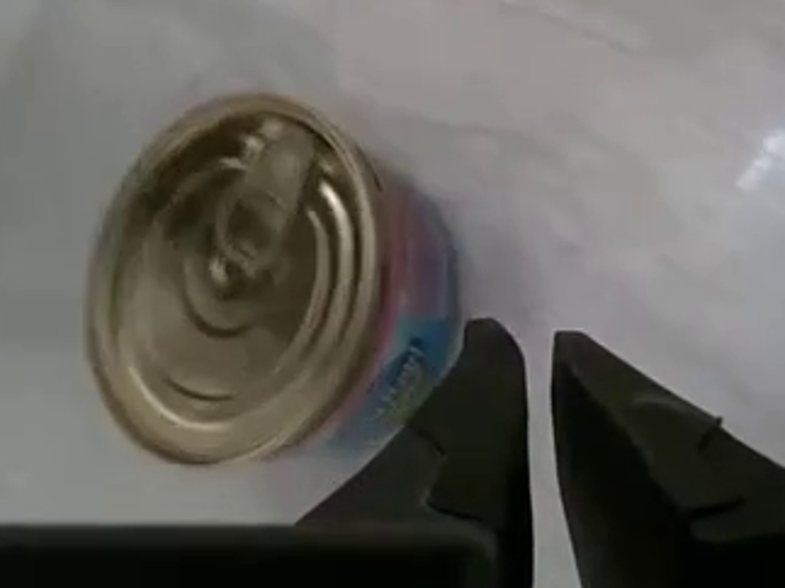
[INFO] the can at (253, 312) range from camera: 17.0cm.
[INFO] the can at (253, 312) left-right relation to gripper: Left.
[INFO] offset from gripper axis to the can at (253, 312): Left: 5.6cm / down: 2.2cm.
